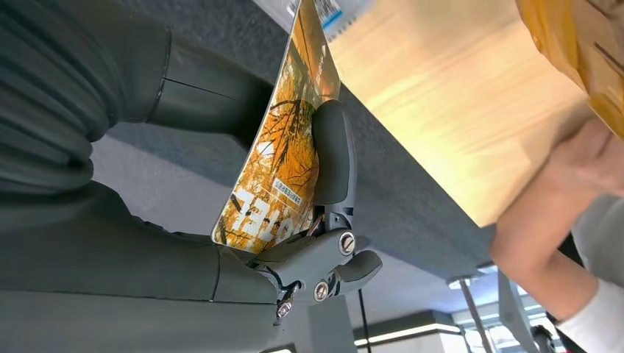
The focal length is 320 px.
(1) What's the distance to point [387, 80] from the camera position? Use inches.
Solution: Estimated at 10.0 in.
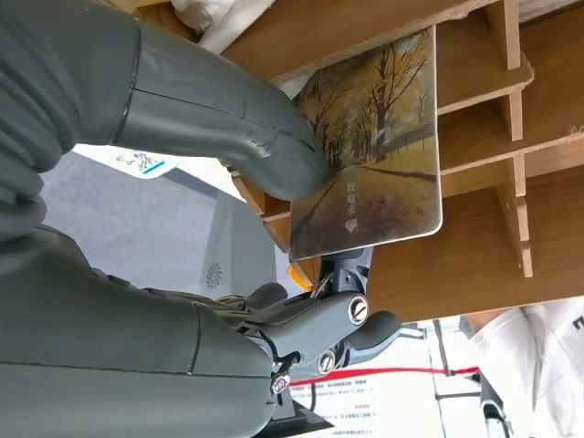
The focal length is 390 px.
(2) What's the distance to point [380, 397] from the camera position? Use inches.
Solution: Estimated at 195.5 in.
